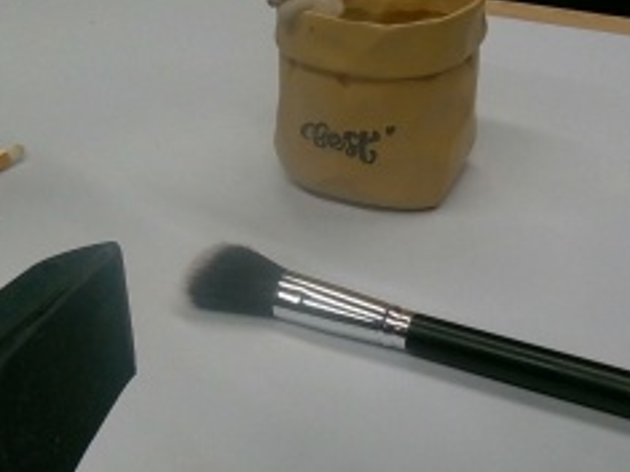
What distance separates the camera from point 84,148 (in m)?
0.303

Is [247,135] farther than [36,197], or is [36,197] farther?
[247,135]

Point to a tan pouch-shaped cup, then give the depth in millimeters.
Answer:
(379, 108), 203 millimeters

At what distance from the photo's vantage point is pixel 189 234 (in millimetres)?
237

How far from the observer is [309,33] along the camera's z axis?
0.199 m

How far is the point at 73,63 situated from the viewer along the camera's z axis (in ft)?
1.298

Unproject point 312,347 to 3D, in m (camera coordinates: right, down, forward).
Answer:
(0.000, 0.035, 0.184)

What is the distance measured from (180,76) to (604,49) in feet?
0.853

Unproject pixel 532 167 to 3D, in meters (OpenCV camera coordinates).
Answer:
(0.096, -0.030, 0.250)

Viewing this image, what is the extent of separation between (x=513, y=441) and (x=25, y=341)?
128 mm

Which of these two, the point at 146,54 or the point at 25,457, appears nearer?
the point at 25,457

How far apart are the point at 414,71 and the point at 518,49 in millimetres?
195

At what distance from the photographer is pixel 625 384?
14.6 cm

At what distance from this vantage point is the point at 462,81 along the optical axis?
0.681ft

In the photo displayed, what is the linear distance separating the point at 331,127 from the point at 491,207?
73 mm

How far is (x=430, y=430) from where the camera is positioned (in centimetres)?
15.7

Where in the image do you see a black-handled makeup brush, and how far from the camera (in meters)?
(432, 336), 0.167 meters

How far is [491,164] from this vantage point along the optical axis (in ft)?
0.838

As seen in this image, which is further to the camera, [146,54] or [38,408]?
[146,54]
